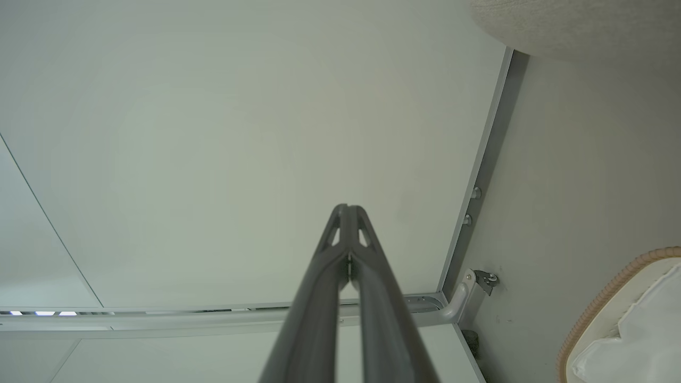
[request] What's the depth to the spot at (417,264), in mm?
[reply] 858 mm
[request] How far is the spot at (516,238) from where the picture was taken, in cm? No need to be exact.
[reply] 65 cm
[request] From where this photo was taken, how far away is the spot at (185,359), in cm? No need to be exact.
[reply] 71 cm
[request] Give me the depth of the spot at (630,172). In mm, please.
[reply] 395 mm
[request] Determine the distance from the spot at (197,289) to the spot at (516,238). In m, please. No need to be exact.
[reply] 0.95 m
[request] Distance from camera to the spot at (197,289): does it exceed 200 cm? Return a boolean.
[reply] False
